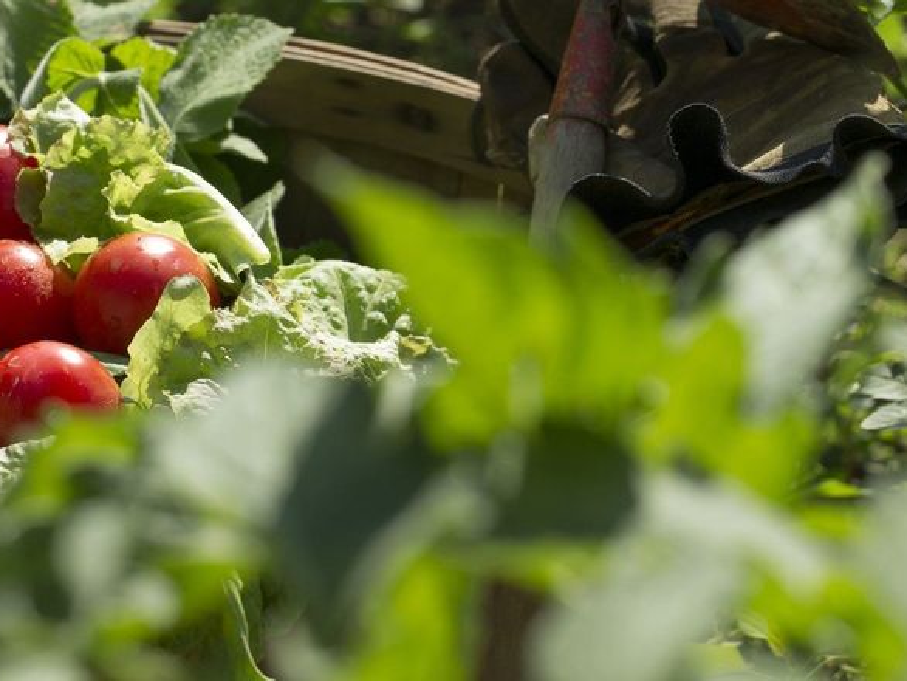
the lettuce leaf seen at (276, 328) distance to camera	36 inches
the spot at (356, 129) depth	47 inches
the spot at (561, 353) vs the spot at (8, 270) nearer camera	the spot at (561, 353)
